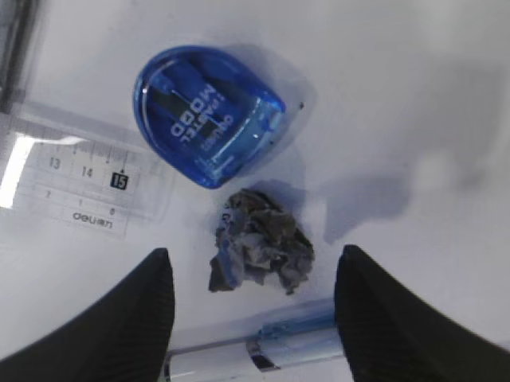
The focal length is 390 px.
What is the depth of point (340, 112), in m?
0.13
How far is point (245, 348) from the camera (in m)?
0.15
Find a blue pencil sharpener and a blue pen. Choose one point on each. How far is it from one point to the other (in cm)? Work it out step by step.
Blue pencil sharpener: pixel (208, 115), depth ≈ 11.1 cm
Blue pen: pixel (263, 353), depth ≈ 14.4 cm
Offset across the image ≈ 8.4 cm
Depth offset = 14.4 − 11.1 = 3.3 cm
Total distance = √(offset across the image² + depth offset²) = √(8.4² + 3.3²) = 9.0 cm
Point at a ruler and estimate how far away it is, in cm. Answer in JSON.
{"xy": [72, 187], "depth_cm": 12.6}
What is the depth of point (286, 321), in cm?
14.8
